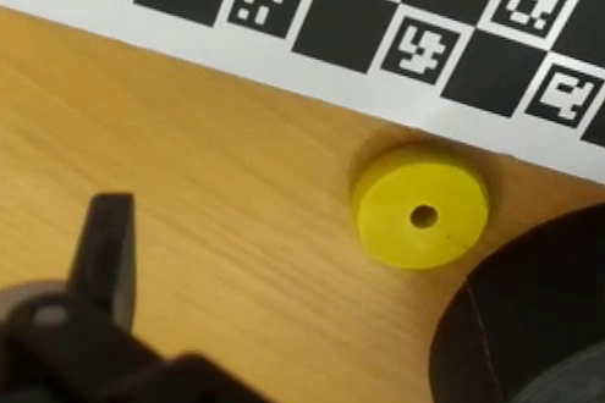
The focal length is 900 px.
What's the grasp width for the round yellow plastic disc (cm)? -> 3.5 centimetres
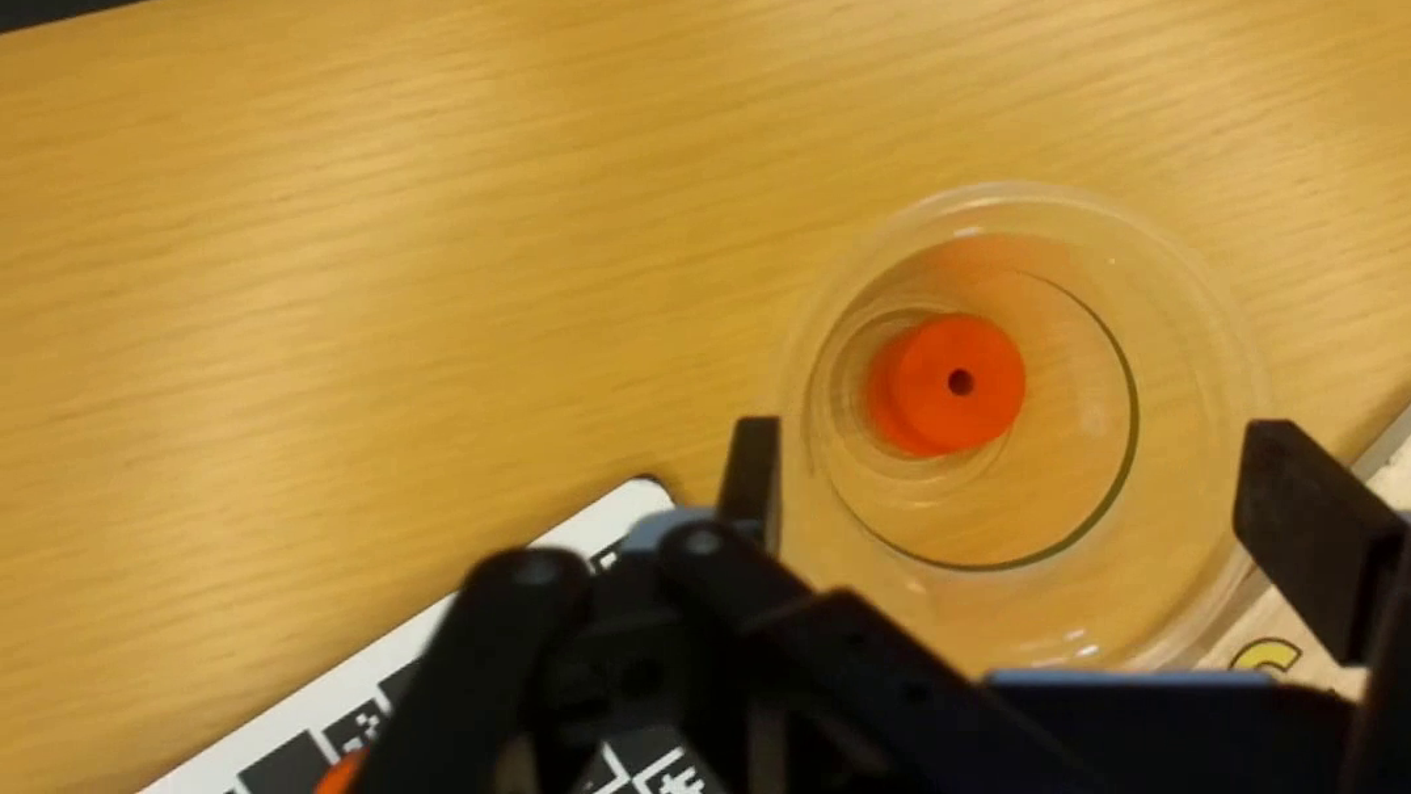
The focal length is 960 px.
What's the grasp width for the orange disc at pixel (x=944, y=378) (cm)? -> 4.5 centimetres
